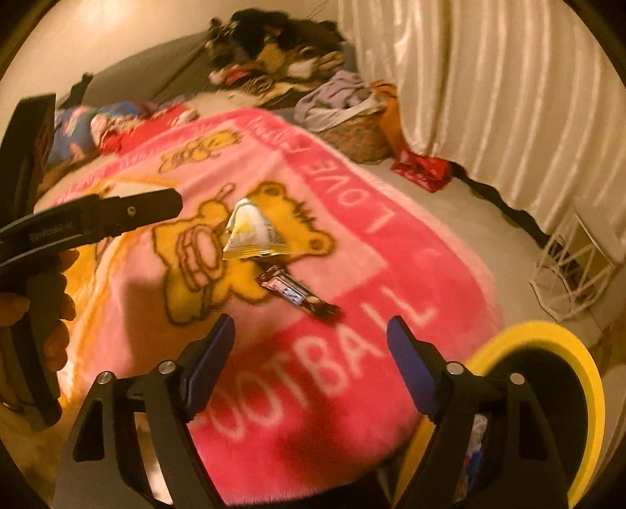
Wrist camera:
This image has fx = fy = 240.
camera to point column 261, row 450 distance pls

127 mm

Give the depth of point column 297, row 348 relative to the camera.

182 mm

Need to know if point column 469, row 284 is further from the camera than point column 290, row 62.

No

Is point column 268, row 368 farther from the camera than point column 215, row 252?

No

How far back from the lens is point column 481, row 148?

913 mm

